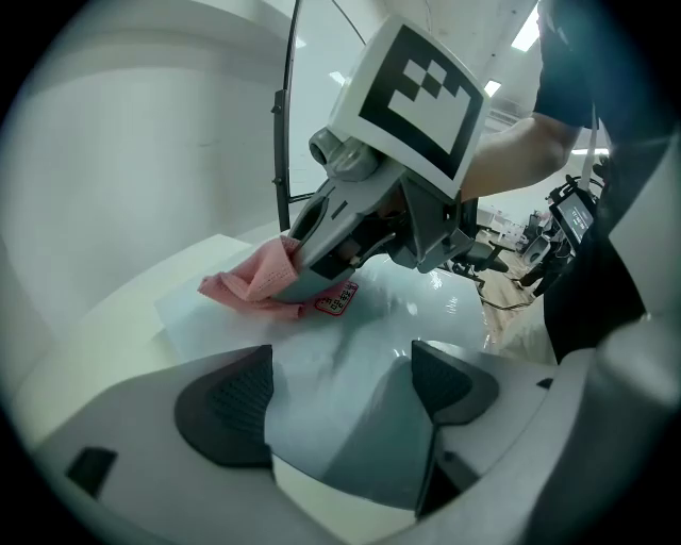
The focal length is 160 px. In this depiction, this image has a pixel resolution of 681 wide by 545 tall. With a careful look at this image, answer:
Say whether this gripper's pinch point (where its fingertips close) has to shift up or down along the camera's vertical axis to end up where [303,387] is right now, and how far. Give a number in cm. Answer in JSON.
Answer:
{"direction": "down", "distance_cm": 2.0}

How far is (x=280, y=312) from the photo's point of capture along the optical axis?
0.131m

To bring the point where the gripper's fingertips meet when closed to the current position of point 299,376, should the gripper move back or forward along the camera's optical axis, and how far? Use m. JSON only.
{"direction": "back", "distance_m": 0.020}

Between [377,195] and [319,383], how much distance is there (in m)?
0.116

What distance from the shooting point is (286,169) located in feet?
1.373

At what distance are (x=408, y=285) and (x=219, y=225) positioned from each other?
2.343 ft

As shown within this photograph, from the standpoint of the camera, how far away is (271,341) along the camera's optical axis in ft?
0.361

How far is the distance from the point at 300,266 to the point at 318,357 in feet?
0.217

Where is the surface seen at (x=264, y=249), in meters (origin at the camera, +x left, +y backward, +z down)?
(0.061, -0.118, -0.015)

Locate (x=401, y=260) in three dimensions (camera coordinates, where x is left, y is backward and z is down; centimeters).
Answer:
(-5.2, -13.6, -0.8)

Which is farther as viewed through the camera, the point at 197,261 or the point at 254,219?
the point at 254,219

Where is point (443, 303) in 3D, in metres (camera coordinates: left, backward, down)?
(-0.111, -0.158, 0.039)

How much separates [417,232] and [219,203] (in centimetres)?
72.3

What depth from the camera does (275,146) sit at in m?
0.373

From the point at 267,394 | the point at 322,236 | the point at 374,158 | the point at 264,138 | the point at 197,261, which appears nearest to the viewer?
the point at 267,394

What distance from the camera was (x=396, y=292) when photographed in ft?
0.561

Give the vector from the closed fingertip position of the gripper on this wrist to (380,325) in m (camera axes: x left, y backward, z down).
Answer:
(-0.025, -0.022, -0.005)

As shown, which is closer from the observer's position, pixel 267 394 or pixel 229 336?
pixel 267 394

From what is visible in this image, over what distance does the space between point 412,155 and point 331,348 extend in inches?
5.07

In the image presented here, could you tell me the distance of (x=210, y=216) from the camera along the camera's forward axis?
1.646 ft

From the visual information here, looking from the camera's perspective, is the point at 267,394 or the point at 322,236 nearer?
the point at 267,394

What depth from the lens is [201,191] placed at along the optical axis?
0.436 meters

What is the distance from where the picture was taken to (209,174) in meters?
0.436

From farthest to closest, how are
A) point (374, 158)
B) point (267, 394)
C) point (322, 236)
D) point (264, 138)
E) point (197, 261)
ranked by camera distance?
1. point (264, 138)
2. point (197, 261)
3. point (322, 236)
4. point (374, 158)
5. point (267, 394)

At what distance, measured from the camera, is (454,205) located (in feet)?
0.273

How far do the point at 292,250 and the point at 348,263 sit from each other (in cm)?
4.8

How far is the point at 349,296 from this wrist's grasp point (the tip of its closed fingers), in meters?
0.057
